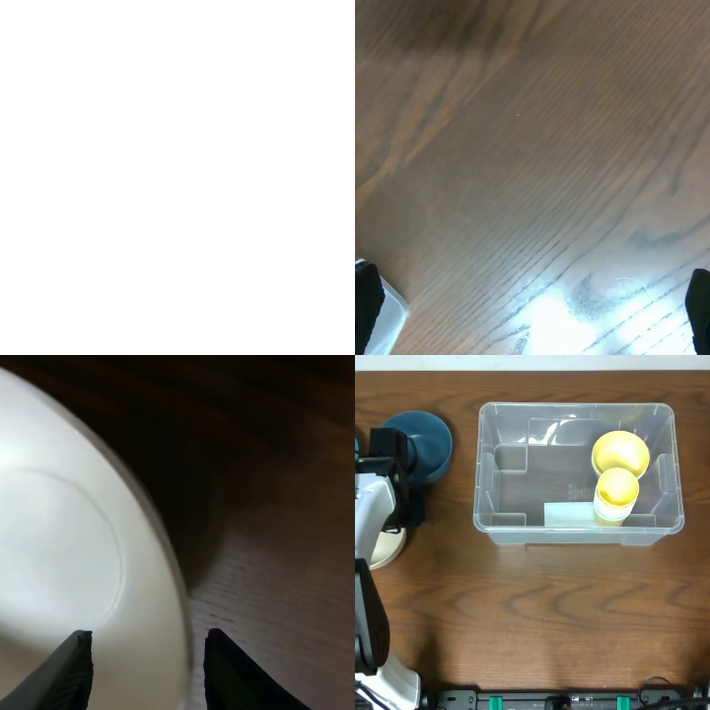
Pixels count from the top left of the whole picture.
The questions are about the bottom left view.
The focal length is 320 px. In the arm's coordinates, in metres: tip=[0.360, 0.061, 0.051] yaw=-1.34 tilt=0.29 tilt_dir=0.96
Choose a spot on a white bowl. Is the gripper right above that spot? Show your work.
White bowl: pixel (0, 552)
Spot straight below the gripper: (164, 571)
Offset right in the image ≈ -0.089 m
Offset up in the image ≈ 0.003 m
Image right, in the arm's axes = (cos(yaw), sin(yaw)) = (cos(-1.34), sin(-1.34)) = (0.229, -0.973)
Image up, in the arm's axes = (-sin(yaw), cos(yaw)) = (0.973, 0.229)
Move = offset right * image right + offset up * image up = -0.089 * (0.229, -0.973) + 0.003 * (0.973, 0.229) = (-0.017, 0.087) m
Target = tip + move = (0.360, 0.061) + (-0.017, 0.087) = (0.343, 0.148) m
Length of the move = sqrt((-0.017)^2 + 0.087^2) = 0.089 m
Lined up (within 0.02 m)? 0.089 >= 0.02, so no
